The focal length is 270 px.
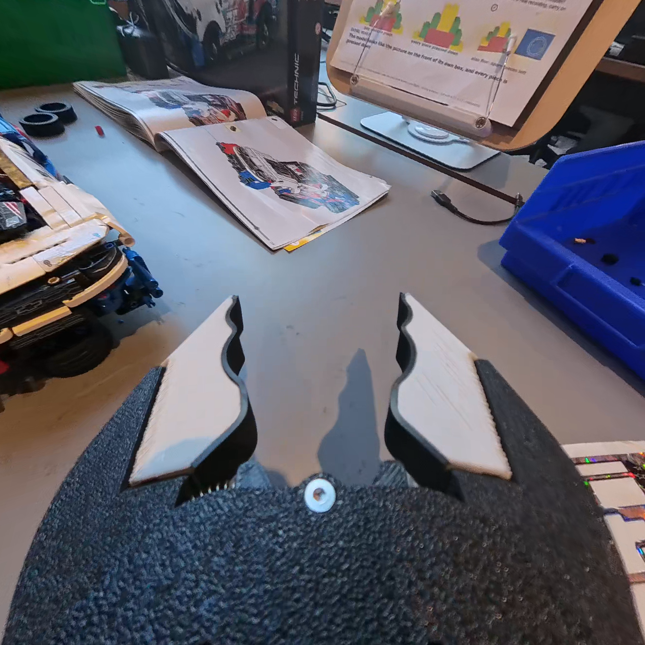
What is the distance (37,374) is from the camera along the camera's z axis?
0.176 metres

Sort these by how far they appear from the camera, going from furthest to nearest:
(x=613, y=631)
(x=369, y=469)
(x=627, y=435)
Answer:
(x=627, y=435) > (x=369, y=469) > (x=613, y=631)

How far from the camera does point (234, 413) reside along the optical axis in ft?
0.236

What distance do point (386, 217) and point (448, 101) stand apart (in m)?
0.189

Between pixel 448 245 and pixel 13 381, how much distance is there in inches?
15.24

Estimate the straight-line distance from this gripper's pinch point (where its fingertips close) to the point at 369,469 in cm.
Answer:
10.7

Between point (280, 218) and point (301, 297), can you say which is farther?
point (280, 218)

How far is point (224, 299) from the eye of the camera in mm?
228

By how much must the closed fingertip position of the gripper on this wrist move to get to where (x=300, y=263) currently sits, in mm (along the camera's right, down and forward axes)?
(-21, -44, 112)

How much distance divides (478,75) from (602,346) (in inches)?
13.88

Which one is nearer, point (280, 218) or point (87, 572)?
point (87, 572)

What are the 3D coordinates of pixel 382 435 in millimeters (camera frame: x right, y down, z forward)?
(39, 74, 176)

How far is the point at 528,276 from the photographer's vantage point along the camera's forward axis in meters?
0.268

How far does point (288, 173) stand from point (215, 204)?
0.110 metres

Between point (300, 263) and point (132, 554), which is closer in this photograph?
point (132, 554)

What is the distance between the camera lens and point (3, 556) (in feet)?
0.412

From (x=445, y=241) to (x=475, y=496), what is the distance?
307mm

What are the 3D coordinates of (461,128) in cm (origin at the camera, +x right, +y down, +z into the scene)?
(18.4, -25.7, 35.9)

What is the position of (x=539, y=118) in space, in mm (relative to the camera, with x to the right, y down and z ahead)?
(264, -248, 329)

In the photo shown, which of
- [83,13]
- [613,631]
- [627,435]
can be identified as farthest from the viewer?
[83,13]

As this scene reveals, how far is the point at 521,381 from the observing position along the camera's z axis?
210 millimetres

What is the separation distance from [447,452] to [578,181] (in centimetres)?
32.8

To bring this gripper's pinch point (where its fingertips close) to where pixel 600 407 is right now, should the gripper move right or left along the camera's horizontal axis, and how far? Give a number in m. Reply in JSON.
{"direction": "right", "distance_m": 0.209}

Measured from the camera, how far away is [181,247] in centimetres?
26.1

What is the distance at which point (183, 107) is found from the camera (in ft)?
1.256

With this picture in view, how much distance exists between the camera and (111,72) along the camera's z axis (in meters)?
0.504

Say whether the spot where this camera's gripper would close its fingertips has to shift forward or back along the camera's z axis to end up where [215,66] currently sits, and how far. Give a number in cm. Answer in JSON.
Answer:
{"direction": "forward", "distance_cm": 33.8}
